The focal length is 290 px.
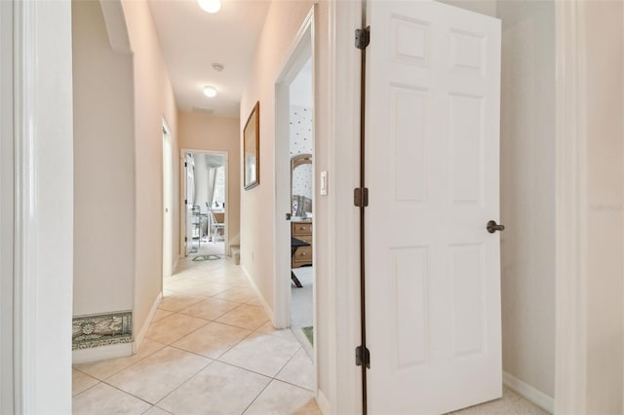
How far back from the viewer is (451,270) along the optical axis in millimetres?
1355

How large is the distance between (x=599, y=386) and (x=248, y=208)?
3.26 metres

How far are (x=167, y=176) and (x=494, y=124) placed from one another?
155 inches

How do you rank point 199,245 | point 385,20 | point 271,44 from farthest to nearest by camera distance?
point 199,245 → point 271,44 → point 385,20

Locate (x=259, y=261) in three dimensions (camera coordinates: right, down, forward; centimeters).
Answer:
(-53, 55, 291)

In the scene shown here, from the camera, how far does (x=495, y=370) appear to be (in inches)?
55.9

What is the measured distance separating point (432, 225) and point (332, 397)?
864mm

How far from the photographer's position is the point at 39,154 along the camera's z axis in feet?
1.94

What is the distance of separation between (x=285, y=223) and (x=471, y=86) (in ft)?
4.83

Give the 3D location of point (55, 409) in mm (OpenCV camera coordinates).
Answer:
(-573, 451, 642)

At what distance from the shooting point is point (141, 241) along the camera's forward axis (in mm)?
2107

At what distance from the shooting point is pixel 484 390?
1.40m

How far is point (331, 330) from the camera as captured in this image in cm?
125

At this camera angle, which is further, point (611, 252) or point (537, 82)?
point (537, 82)

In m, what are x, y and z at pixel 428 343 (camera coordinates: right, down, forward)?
(0.53, 0.62, 1.31)

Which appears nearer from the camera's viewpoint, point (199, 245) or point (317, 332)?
point (317, 332)

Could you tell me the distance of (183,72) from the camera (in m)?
3.66

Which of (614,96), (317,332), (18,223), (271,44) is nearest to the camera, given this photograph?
(18,223)

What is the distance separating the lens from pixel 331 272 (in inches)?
48.6

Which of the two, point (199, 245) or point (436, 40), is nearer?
point (436, 40)

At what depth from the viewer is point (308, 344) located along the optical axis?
79.2 inches

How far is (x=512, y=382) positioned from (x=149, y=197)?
109 inches

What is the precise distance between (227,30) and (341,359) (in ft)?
9.81
